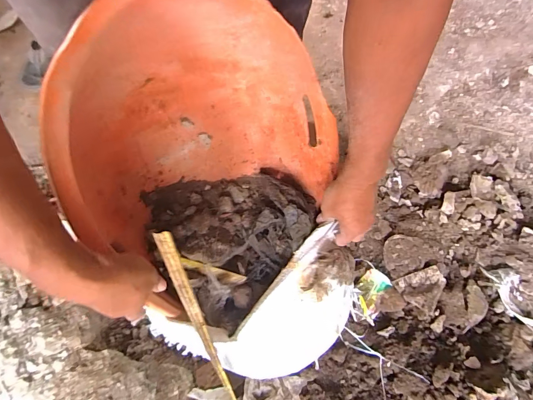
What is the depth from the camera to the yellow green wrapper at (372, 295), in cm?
69.8
